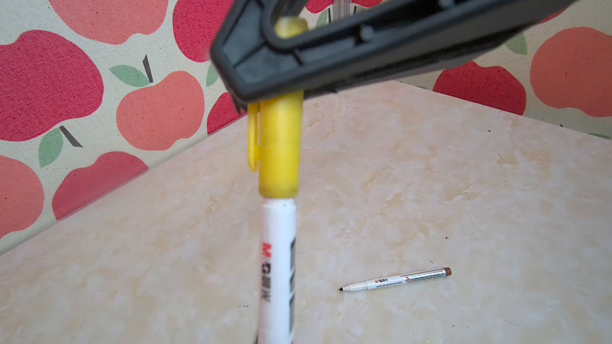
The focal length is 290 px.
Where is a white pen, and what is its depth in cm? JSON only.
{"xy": [432, 274], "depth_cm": 34.6}
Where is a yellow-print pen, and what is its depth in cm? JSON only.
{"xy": [273, 115], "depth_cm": 7.3}
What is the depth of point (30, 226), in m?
0.525
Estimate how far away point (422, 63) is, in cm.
8.4
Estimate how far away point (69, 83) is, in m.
0.482
